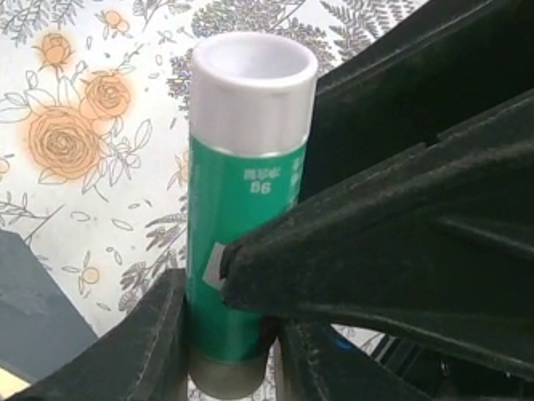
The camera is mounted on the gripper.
end effector tip to the glue stick @ x=249, y=193 distance (mm): 54
